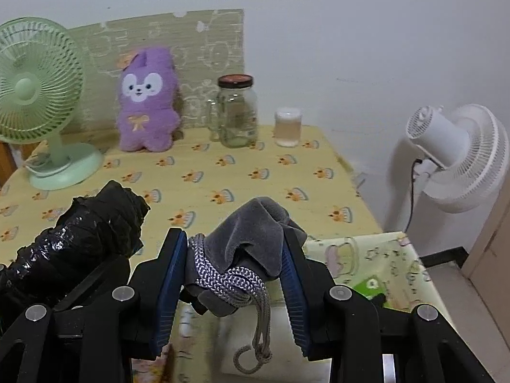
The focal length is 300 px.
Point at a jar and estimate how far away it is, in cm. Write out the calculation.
Position in the image: (231, 111)
Opposite edges: (230, 74), (233, 147)
Size in the image = √((233 − 230)² + (147 − 74)²) = 73 px
Real size ≈ 14.9 cm
Depth = focal length × real size ÷ size in the image = 300 × 14.9 ÷ 73 = 61.2 cm
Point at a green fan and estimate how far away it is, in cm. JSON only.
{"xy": [26, 70], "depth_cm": 36.0}
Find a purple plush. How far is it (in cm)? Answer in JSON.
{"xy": [149, 120], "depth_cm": 58.0}
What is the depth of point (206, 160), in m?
0.568
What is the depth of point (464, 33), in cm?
58.7
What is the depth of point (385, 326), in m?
0.067
